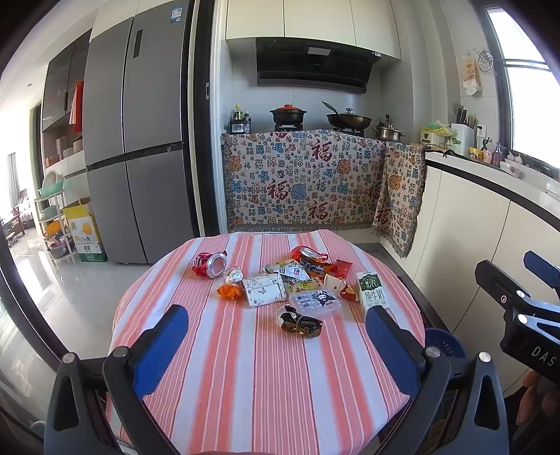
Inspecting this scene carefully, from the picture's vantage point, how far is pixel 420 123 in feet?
3.531

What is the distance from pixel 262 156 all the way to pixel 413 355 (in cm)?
115.9

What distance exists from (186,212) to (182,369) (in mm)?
1054

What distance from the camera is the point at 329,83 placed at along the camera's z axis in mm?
1320

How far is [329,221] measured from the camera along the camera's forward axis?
4.247ft

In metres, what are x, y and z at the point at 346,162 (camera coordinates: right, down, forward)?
(0.399, -0.453, 1.122)

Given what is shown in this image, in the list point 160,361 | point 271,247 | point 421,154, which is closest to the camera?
point 160,361

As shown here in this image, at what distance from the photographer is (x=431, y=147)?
0.776m

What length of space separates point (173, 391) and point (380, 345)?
12.09 inches

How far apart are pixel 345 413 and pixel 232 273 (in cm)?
34.9

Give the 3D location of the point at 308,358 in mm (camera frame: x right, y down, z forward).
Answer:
(51, 188, 306)

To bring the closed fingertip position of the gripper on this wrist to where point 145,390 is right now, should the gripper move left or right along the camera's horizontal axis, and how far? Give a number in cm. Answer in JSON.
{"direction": "left", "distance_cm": 5.3}

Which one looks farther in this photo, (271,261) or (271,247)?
(271,247)

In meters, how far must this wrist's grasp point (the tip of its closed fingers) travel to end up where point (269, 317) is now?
0.280

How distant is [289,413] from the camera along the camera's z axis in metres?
0.221

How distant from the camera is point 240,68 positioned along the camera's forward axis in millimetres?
1291

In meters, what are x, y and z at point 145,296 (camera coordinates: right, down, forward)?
(-0.302, 0.126, 0.412)

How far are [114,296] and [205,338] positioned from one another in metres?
1.231

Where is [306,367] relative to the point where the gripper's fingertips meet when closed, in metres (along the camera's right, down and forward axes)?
(0.046, 0.162, 0.159)

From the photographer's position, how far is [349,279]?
489 mm

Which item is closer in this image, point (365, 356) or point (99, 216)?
point (365, 356)

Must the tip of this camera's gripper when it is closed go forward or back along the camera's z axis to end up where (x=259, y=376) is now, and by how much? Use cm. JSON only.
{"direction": "forward", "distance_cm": 14.6}

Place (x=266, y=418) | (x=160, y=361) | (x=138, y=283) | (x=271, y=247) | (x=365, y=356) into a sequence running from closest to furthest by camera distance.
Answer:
(x=160, y=361) → (x=266, y=418) → (x=365, y=356) → (x=138, y=283) → (x=271, y=247)

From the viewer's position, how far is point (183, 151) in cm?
102.4

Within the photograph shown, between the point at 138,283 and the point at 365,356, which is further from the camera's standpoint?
the point at 138,283

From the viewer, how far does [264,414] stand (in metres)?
0.220
